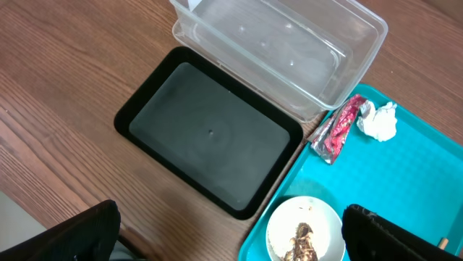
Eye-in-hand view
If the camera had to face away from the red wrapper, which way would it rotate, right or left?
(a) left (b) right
a
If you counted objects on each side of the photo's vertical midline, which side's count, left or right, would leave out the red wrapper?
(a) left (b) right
a
